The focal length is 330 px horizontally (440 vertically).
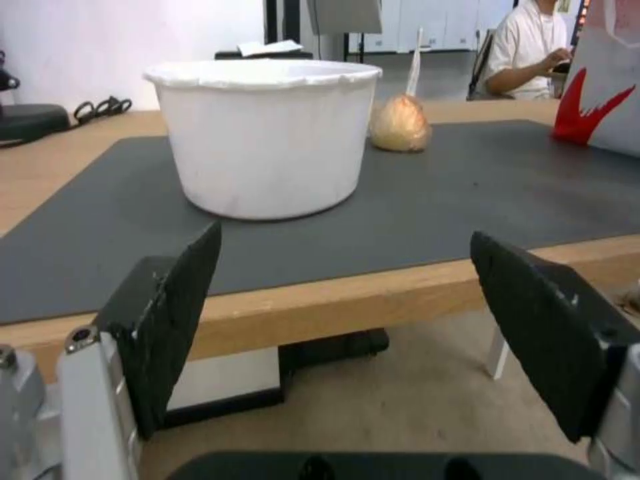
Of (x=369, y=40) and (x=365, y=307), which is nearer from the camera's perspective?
(x=365, y=307)

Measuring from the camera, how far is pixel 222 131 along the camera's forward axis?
258mm

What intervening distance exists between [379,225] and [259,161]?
11.9 centimetres

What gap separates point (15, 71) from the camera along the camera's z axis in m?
0.670

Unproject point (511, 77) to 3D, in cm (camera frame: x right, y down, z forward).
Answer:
(105.7, -68.7, 178.2)

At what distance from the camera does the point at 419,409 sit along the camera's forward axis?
1.114 m

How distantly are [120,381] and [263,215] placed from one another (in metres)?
0.225

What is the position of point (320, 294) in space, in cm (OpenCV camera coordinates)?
(-0.1, 2.8, 22.7)

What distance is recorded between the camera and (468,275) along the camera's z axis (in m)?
0.246

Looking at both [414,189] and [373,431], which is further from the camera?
[373,431]

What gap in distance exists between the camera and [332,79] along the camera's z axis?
10.09 inches

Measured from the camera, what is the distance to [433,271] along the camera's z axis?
25.3 centimetres

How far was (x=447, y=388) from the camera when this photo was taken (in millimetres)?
1178

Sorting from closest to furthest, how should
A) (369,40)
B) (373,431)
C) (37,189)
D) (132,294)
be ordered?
1. (132,294)
2. (37,189)
3. (373,431)
4. (369,40)

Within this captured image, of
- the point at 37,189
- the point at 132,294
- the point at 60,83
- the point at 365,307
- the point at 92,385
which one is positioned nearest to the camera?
the point at 92,385

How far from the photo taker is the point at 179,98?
0.843 feet

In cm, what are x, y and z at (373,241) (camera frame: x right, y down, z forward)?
(4.6, 0.0, 28.3)

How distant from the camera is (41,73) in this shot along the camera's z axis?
0.681 m

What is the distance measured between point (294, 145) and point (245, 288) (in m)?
0.102

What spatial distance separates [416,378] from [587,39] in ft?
3.134

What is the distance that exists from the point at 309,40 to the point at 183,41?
84.95 inches

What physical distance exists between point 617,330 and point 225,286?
206mm

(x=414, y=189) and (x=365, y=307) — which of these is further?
(x=414, y=189)
